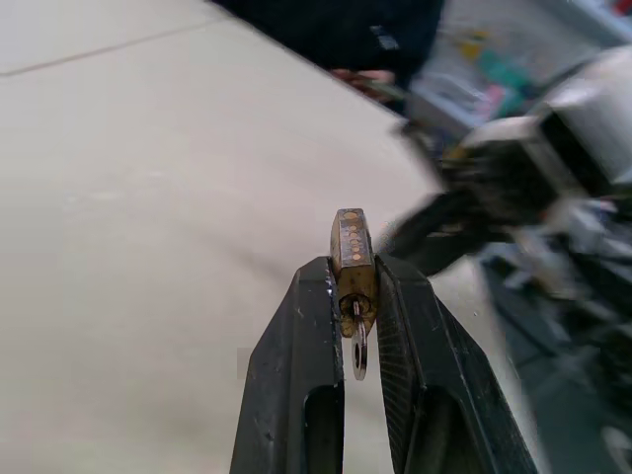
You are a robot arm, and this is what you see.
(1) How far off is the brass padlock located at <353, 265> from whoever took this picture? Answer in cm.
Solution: I'd estimate 9.3 cm.
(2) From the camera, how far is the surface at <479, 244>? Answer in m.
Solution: The depth is 0.182 m.
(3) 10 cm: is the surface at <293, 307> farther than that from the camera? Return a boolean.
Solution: false
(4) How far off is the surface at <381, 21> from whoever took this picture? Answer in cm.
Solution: Estimated at 78.3 cm.
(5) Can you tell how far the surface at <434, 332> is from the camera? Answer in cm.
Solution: About 6.7 cm from the camera.
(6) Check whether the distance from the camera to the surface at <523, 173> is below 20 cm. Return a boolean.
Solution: true
